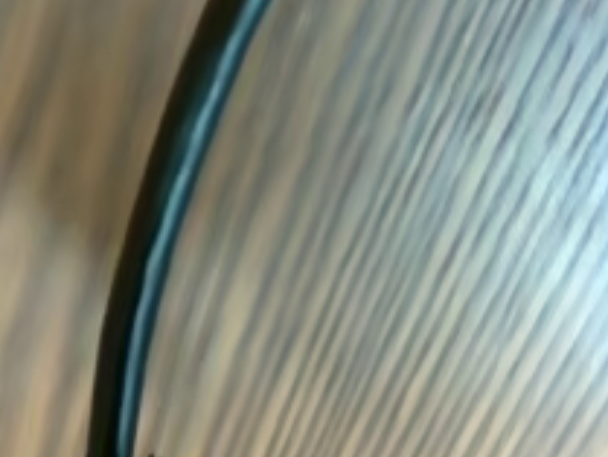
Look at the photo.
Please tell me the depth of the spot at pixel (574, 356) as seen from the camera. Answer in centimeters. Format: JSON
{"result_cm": 14.8}

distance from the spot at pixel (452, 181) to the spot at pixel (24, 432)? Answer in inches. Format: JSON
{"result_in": 3.0}

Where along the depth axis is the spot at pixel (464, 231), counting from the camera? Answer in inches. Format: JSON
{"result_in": 5.3}

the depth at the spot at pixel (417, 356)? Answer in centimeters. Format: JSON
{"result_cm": 14.5}

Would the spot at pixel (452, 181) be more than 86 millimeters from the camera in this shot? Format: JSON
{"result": true}

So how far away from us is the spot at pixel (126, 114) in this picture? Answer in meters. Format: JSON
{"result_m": 0.121}

